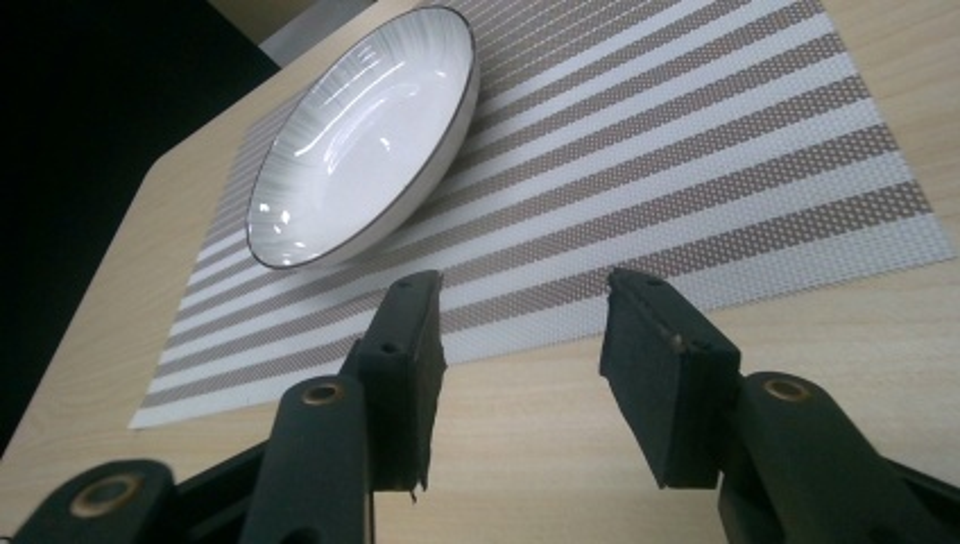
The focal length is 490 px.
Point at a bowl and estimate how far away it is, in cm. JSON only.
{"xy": [372, 134], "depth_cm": 32.5}
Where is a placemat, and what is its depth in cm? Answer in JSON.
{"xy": [682, 153], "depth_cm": 18.7}
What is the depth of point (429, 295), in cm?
9.2
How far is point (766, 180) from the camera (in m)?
0.165
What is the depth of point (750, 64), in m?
0.187
